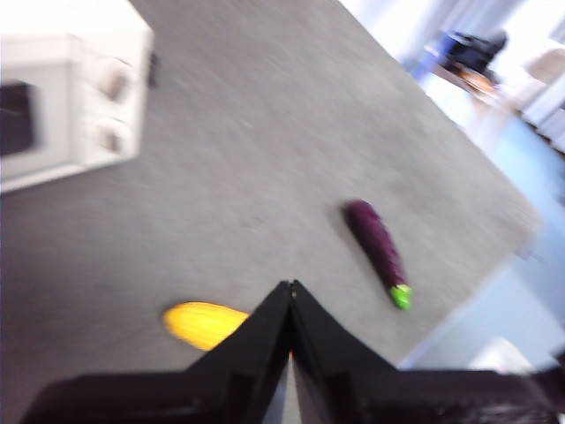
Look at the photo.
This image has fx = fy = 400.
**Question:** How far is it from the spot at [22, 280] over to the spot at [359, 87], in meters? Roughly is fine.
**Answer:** Approx. 0.70 meters

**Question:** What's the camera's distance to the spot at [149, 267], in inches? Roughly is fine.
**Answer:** Approx. 18 inches

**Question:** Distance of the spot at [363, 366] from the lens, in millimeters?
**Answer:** Approx. 79 millimeters

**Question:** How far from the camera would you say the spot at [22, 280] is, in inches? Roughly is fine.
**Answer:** Approx. 15 inches

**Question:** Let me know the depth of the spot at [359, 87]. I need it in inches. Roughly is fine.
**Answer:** Approx. 34 inches

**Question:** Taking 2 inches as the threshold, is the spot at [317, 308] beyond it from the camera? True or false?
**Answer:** True

